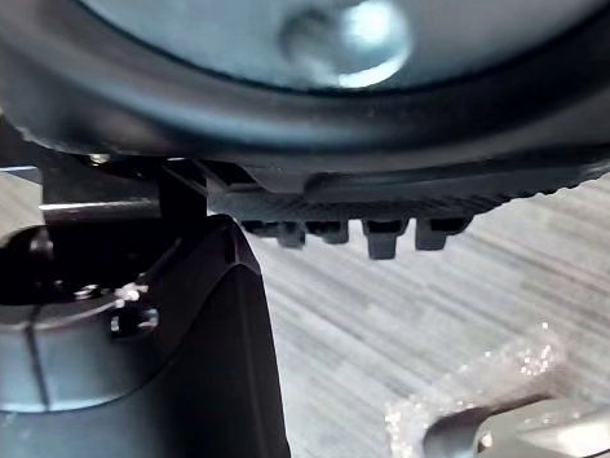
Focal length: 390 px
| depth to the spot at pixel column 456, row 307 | 23.4 in |
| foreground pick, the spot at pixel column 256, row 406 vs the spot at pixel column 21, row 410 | The spot at pixel column 21, row 410 |
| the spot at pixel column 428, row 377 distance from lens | 23.1 in |
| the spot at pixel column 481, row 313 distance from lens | 22.9 in |
